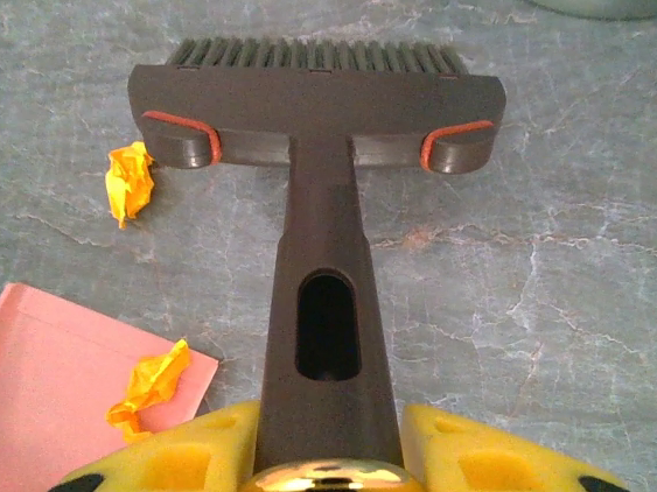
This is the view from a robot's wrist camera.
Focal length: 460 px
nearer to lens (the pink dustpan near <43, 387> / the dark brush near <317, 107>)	dark brush
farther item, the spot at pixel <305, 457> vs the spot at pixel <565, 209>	spot at pixel <565, 209>
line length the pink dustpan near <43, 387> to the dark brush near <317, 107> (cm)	23.8
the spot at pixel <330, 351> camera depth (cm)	8.4
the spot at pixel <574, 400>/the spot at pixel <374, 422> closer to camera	spot at pixel <374, 422>
